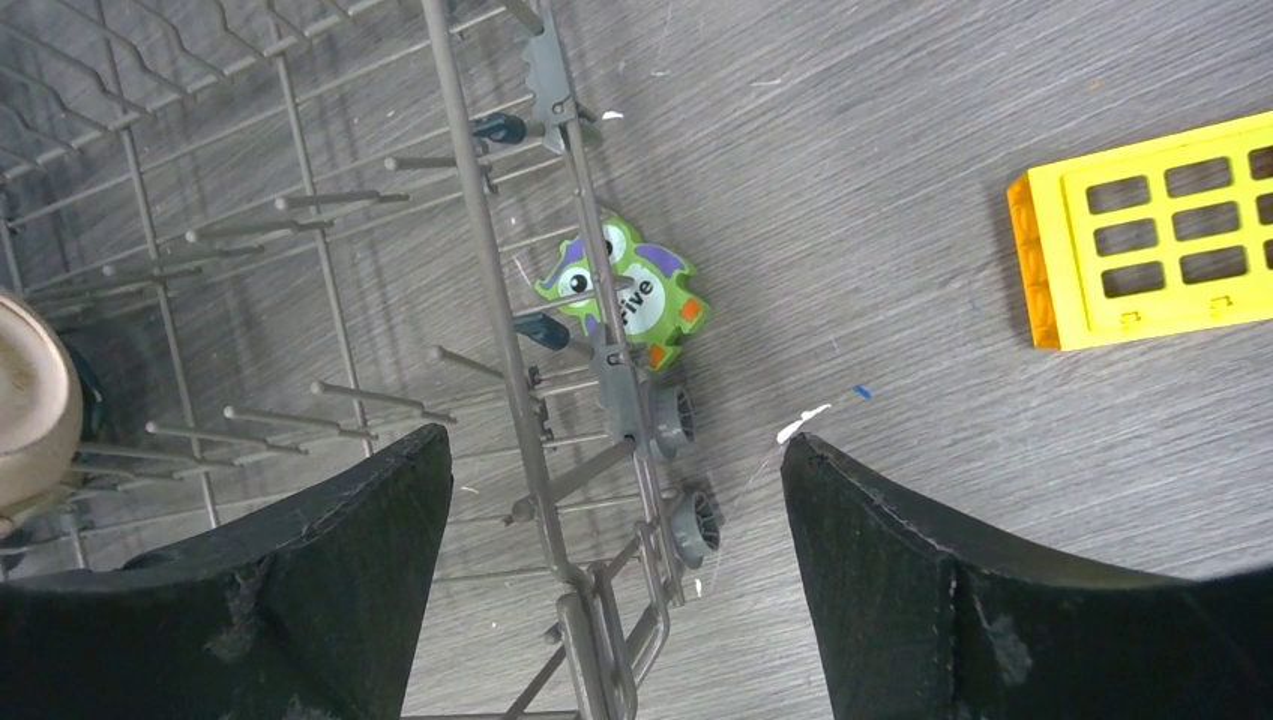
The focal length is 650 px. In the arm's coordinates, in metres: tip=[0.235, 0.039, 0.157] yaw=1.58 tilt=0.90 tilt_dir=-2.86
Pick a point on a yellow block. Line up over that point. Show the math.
Yellow block: pixel (1143, 218)
Where the gripper would land: (729, 403)
Gap right in the image ≈ 0.142 m
Gap up in the image ≈ 0.066 m
Image right, in the arm's axes = (cos(yaw), sin(yaw)) = (cos(1.58), sin(1.58)) = (-0.009, 1.000)
Image up, in the arm's axes = (-sin(yaw), cos(yaw)) = (-1.000, -0.009)
Move = gap right * image right + gap up * image up = 0.142 * (-0.009, 1.000) + 0.066 * (-1.000, -0.009) = (-0.067, 0.141) m
Goal = tip + move = (0.235, 0.039) + (-0.067, 0.141) = (0.168, 0.180) m
Length of the move = sqrt((-0.067)^2 + 0.141^2) = 0.156 m
Lined up already (within 0.02 m)? 0.156 >= 0.02, so no
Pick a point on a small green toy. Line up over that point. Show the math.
Small green toy: pixel (665, 311)
Where the gripper would land: (729, 403)
Gap right in the image ≈ -0.024 m
Gap up in the image ≈ 0.040 m
Image right, in the arm's axes = (cos(yaw), sin(yaw)) = (cos(1.58), sin(1.58)) = (-0.009, 1.000)
Image up, in the arm's axes = (-sin(yaw), cos(yaw)) = (-1.000, -0.009)
Move = gap right * image right + gap up * image up = -0.024 * (-0.009, 1.000) + 0.040 * (-1.000, -0.009) = (-0.040, -0.024) m
Goal = tip + move = (0.235, 0.039) + (-0.040, -0.024) = (0.195, 0.015) m
Length of the move = sqrt((-0.040)^2 + (-0.024)^2) = 0.047 m
Lined up already (within 0.02 m)? 0.047 >= 0.02, so no
